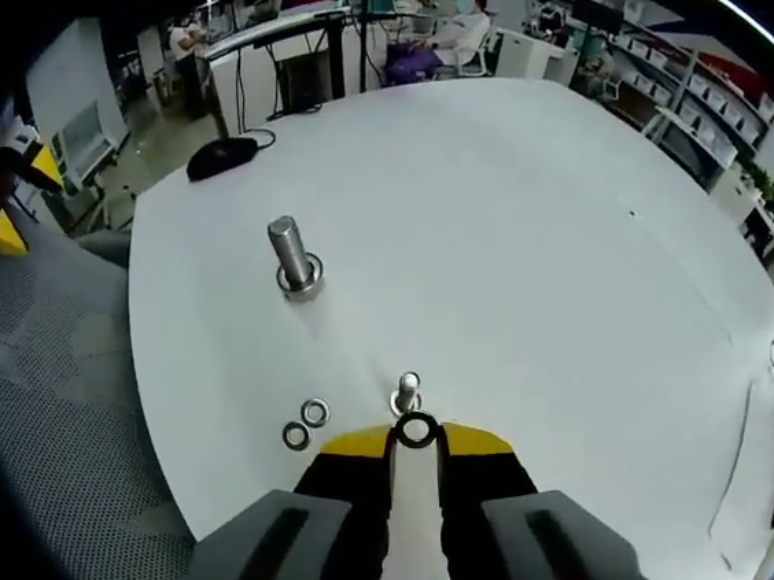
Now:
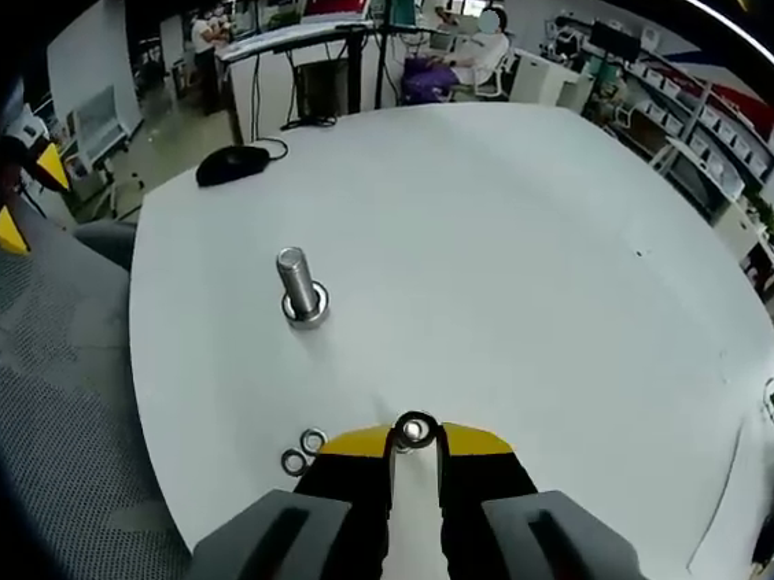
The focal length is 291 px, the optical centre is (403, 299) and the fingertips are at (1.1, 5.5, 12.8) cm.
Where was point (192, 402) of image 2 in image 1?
[192, 387]
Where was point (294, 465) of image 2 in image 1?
[296, 438]
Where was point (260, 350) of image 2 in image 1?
[256, 326]
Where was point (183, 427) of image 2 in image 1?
[184, 415]
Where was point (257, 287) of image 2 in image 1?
[251, 269]
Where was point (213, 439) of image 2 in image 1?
[214, 423]
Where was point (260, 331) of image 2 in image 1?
[254, 306]
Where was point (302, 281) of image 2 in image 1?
[294, 248]
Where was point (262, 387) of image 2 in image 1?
[260, 362]
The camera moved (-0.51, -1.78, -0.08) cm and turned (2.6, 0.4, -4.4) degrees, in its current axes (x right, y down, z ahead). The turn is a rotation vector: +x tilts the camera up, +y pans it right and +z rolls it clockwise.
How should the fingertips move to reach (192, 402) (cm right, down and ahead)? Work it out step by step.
Match in image 1: (192, 387)
Lens distortion: too large to triangulate
Depth by eye ≈ 16.9 cm
Right of the camera ≈ -16.2 cm
Down from the camera ≈ 7.9 cm
Offset = (right, down, depth) - fingertips = (-16.2, 7.9, 16.9) - (1.1, 5.5, 12.8) = (-17.3, 2.4, 4.1) cm
Between the fingers? no
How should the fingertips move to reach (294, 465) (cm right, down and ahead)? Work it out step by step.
Match in image 1: (296, 438)
Lens distortion: too large to triangulate
Depth by eye ≈ 15.8 cm
Right of the camera ≈ -7.2 cm
Down from the camera ≈ 10.9 cm
Offset = (right, down, depth) - fingertips = (-7.2, 10.9, 15.8) - (1.1, 5.5, 12.8) = (-8.3, 5.4, 3.0) cm
Between the fingers? no
